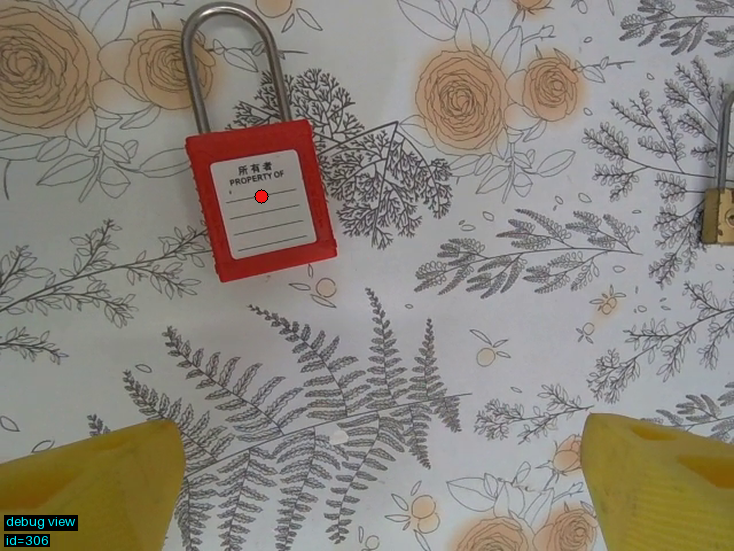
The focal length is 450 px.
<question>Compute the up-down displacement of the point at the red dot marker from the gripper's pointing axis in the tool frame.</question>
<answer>Up 3.3 cm.</answer>
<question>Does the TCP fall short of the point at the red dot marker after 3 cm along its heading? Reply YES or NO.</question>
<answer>YES.</answer>
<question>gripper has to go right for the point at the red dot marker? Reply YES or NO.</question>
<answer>NO.</answer>
